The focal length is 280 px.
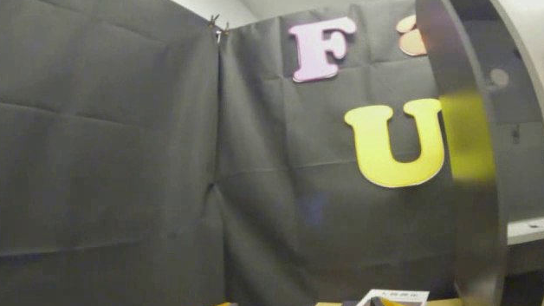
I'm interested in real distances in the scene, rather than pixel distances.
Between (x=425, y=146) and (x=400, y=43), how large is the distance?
1.683ft

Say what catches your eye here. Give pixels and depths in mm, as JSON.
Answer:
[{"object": "cabinet", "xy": [470, 162], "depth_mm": 454}]

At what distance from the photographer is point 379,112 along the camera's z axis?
3.026ft

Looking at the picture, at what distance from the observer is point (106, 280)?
574 mm

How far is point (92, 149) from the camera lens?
666mm

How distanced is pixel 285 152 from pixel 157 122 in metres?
0.49

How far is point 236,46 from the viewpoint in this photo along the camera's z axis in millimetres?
1240

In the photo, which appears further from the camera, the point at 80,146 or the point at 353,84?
the point at 353,84

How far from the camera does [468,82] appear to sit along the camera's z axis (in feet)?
1.29

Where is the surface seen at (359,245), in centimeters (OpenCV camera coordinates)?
(29.3, 35.8, 86.0)

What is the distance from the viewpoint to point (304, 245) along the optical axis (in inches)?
36.92

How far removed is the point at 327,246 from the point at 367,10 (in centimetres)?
117.0

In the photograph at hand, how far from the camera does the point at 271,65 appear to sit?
1160mm

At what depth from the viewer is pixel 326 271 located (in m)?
0.89

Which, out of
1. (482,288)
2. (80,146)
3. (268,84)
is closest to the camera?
(482,288)

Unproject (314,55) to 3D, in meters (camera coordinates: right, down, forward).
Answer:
(0.173, -0.479, 1.109)

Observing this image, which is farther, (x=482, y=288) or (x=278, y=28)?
(x=278, y=28)

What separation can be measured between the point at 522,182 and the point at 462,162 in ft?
0.82
